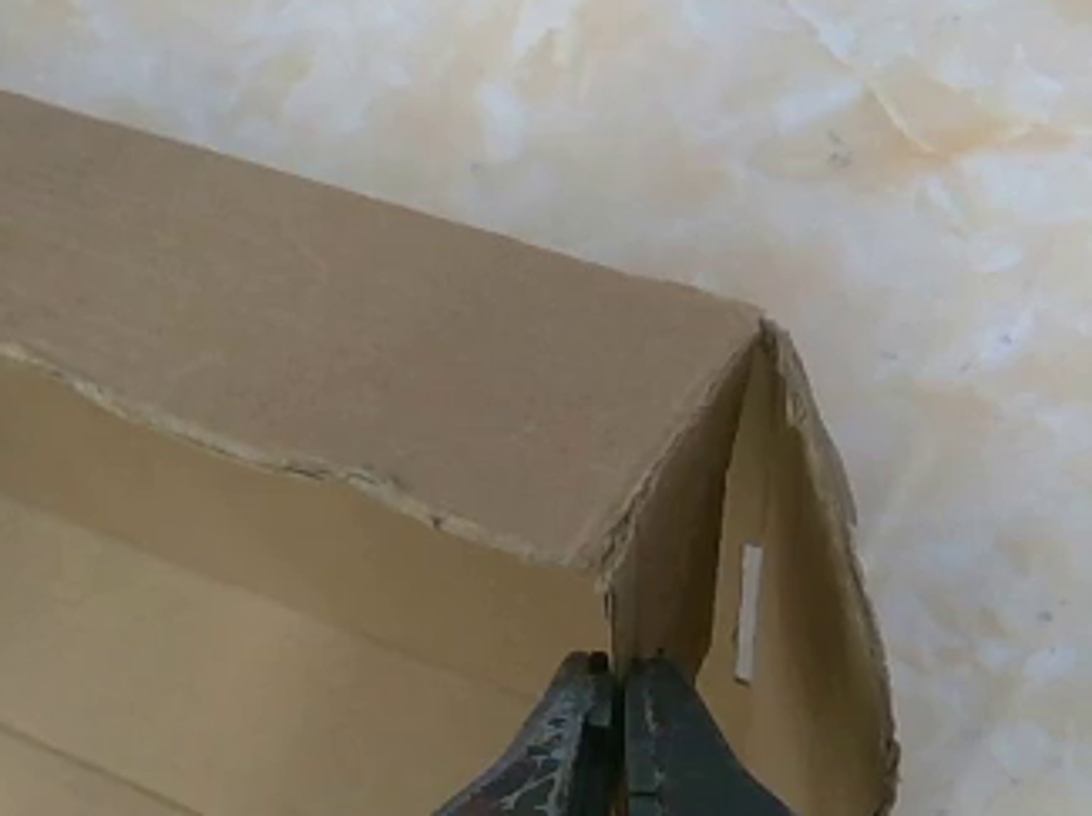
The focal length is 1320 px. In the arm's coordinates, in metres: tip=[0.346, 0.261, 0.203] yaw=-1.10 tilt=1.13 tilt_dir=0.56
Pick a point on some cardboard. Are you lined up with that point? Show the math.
Cardboard: at (159, 498)
Going straight down, the gripper lands at: (748, 791)
Offset right in the image ≈ -0.143 m
Offset up in the image ≈ 0.069 m
Image right, in the arm's axes = (cos(yaw), sin(yaw)) = (cos(-1.10), sin(-1.10)) = (0.454, -0.891)
Image up, in the arm's axes = (-sin(yaw), cos(yaw)) = (0.891, 0.454)
Move = offset right · image right + offset up · image up = -0.143 · (0.454, -0.891) + 0.069 · (0.891, 0.454) = (-0.003, 0.159) m
Goal = tip + move = (0.346, 0.261) + (-0.003, 0.159) = (0.343, 0.420) m
Distance to move = √((-0.003)² + 0.159²) = 0.159 m
Lined up (within 0.02 m)? 0.159 ≥ 0.02, so no
